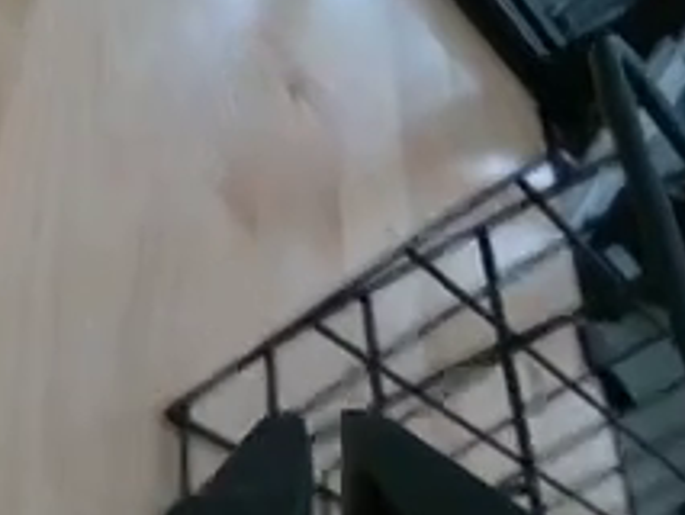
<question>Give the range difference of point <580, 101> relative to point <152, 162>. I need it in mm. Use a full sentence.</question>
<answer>The depth of point <580, 101> exceeds that of point <152, 162> by 396 millimetres.</answer>
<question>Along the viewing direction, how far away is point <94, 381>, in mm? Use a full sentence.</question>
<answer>Point <94, 381> lies at roughly 228 millimetres from the camera.</answer>
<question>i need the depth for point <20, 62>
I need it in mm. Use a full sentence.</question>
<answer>The range from the camera to point <20, 62> is 250 millimetres.</answer>
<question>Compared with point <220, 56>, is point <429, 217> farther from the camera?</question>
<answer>Yes</answer>
